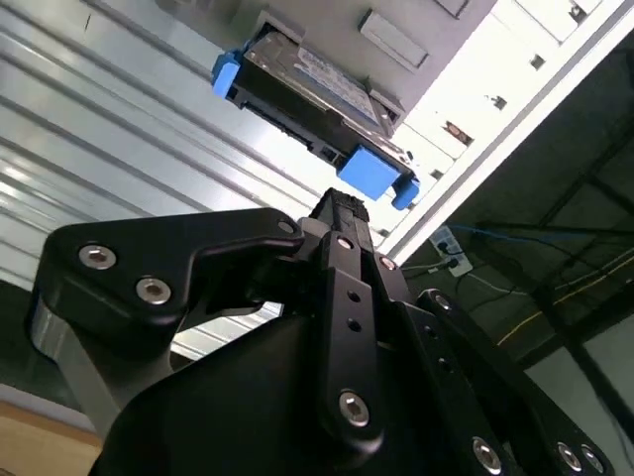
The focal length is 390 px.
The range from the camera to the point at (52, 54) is 0.318 m.
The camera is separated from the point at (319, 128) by 0.192 m.
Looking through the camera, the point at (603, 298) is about 1.428 m away.
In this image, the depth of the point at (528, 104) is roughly 0.339 m.
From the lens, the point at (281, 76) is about 0.181 m away.
